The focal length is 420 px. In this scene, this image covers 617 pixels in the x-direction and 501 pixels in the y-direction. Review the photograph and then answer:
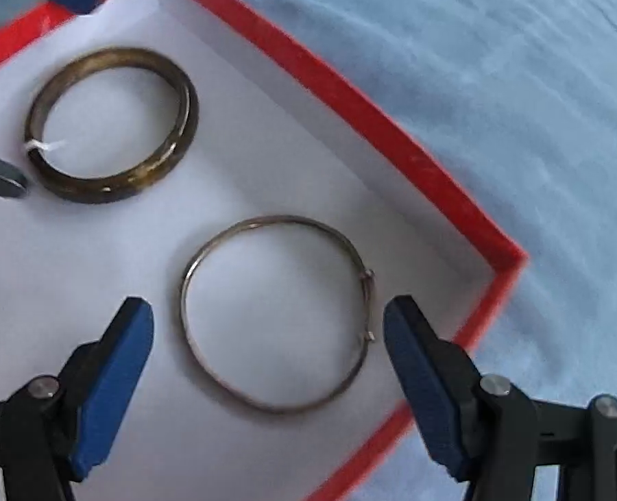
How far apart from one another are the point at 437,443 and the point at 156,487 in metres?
0.100

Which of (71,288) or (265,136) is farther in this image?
(265,136)

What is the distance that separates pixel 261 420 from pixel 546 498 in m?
0.132

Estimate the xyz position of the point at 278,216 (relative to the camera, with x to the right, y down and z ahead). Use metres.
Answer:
(-0.011, -0.013, 0.154)

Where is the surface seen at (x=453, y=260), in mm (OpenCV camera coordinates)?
(53, 5, 148)

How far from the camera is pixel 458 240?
141mm

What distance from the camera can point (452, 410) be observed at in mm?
75

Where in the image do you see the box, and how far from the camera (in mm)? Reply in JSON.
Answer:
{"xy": [330, 101], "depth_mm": 144}

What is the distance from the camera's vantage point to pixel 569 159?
0.183 meters

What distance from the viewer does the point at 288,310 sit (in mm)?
147

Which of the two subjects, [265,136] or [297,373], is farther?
[265,136]

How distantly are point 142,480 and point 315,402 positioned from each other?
6.7cm

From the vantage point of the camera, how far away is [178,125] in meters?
0.151

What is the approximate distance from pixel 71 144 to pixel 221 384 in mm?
112

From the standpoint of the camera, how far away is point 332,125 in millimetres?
152

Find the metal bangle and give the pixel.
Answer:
(199, 265)

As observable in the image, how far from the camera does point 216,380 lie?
0.448 feet

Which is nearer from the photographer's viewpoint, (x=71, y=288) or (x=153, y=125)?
(x=71, y=288)

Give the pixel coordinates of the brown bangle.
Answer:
(179,135)

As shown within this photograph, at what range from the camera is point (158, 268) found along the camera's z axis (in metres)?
0.144
